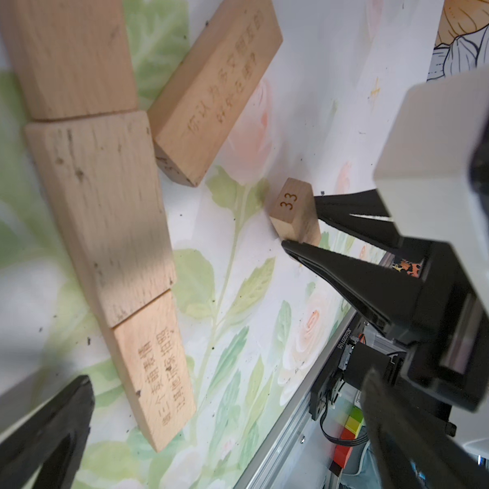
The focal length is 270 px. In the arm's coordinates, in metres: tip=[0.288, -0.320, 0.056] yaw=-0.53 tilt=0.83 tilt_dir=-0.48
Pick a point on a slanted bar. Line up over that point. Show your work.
Slanted bar: at (216, 84)
Where the gripper would land: (174, 342)
Error right in the picture ≈ 0.030 m
Error up in the picture ≈ 0.092 m
Picture right, in the arm's axes = (cos(yaw), sin(yaw)) = (cos(-0.53), sin(-0.53)) = (0.863, -0.506)
Picture up, in the arm's axes = (-sin(yaw), cos(yaw)) = (0.506, 0.863)
Move = error right * picture right + error up * picture up = 0.030 * (0.863, -0.506) + 0.092 * (0.506, 0.863) = (0.072, 0.064) m
Goal = tip + move = (0.288, -0.320) + (0.072, 0.064) = (0.360, -0.256) m
Length of the move = sqrt(0.072^2 + 0.064^2) = 0.096 m
Lined up before the move (within 0.02 m)? 0.096 >= 0.02, so no
